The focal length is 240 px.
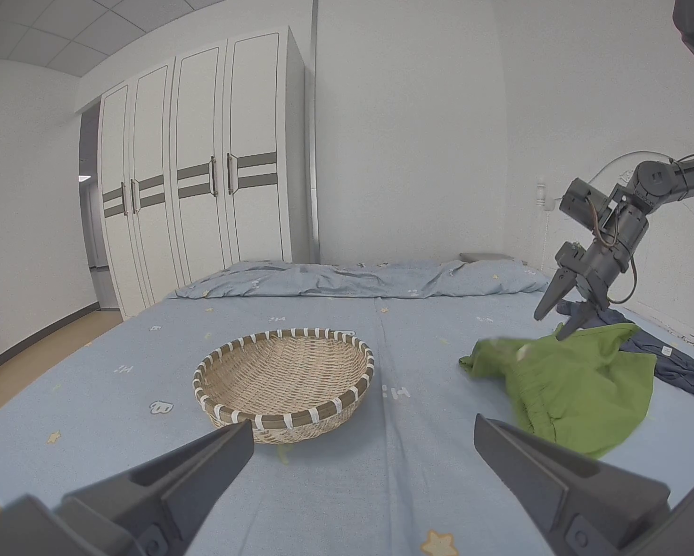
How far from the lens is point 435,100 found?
1.617 meters

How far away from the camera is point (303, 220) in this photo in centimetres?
174.1

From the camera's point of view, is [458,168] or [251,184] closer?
[251,184]

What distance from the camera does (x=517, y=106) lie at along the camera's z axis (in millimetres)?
1367

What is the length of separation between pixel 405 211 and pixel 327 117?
948 mm

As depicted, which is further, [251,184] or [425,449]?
[251,184]

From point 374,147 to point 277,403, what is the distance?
1857 millimetres

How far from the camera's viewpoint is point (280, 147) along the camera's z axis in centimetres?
128.9

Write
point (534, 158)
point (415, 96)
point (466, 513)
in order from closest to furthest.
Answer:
1. point (466, 513)
2. point (534, 158)
3. point (415, 96)

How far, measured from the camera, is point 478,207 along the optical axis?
178.5 centimetres

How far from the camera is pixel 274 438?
0.751 feet

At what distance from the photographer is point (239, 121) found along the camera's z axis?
125.5 centimetres

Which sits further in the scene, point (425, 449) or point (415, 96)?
point (415, 96)

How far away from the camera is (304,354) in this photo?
1.563 feet

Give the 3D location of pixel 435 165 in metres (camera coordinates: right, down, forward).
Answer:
(0.668, -0.881, 1.743)

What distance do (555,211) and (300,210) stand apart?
1594 millimetres

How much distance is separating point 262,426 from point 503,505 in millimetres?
276

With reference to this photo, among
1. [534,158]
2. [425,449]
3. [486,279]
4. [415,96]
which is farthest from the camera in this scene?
[415,96]

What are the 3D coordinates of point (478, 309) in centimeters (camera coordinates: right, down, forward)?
(42.2, 9.7, 71.7)

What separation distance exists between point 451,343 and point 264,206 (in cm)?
124.7

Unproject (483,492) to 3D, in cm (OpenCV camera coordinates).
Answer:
(15.1, 23.9, 18.6)

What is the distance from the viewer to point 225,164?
4.319 ft

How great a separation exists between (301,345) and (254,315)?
32.5cm
